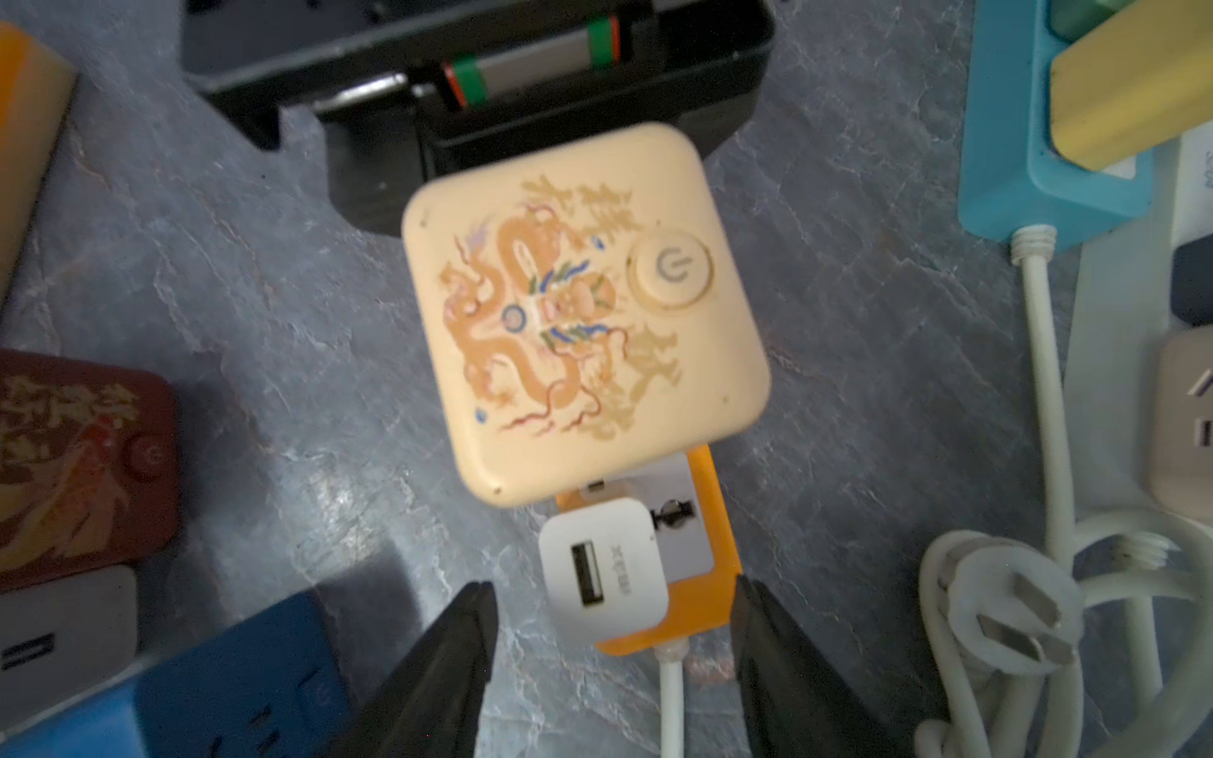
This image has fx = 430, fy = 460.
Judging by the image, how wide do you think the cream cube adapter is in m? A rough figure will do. 0.05 metres
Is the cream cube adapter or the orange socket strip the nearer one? the cream cube adapter
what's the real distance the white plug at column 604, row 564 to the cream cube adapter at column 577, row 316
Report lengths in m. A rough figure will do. 0.05 metres
